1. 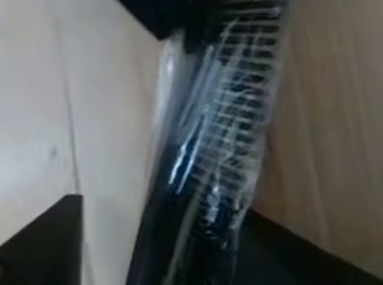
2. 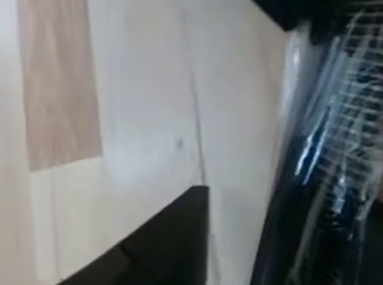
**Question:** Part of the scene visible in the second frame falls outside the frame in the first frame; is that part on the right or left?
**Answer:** Left

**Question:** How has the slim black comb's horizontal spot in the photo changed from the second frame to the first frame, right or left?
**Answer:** Left

